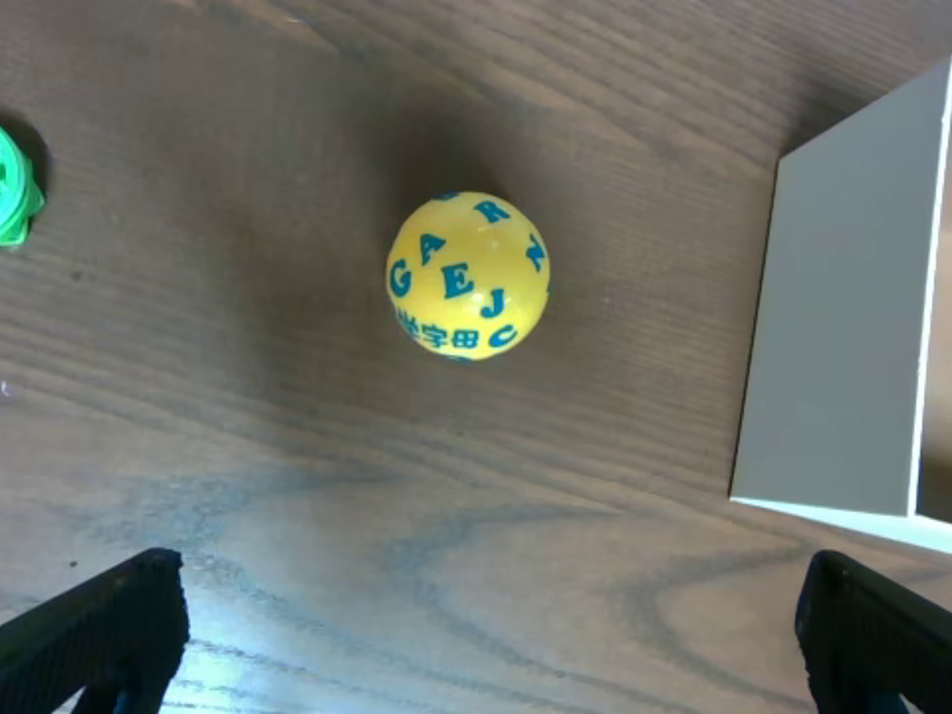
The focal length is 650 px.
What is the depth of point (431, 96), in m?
0.30
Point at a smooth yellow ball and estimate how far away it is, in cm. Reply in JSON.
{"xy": [467, 266], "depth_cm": 23.0}
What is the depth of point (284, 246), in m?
0.28
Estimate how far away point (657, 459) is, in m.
0.31
